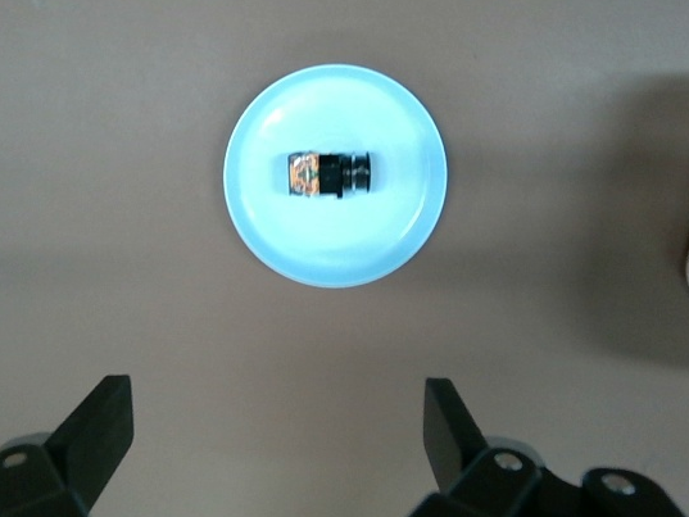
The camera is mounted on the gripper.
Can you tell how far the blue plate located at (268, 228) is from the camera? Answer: It's 43.8 centimetres away.
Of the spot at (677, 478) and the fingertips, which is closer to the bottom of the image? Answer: The spot at (677, 478) is nearer the bottom of the image than the fingertips.
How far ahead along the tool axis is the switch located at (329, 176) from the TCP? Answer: 24.7 centimetres.
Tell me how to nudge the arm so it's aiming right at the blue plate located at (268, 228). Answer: Move 2.6 centimetres left and 2.8 centimetres up to align with the blue plate located at (268, 228).
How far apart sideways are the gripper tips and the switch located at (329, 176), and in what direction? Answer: From here, 2.6 centimetres right.
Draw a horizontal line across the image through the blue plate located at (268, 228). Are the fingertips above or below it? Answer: The fingertips appear below the blue plate located at (268, 228) in the image.
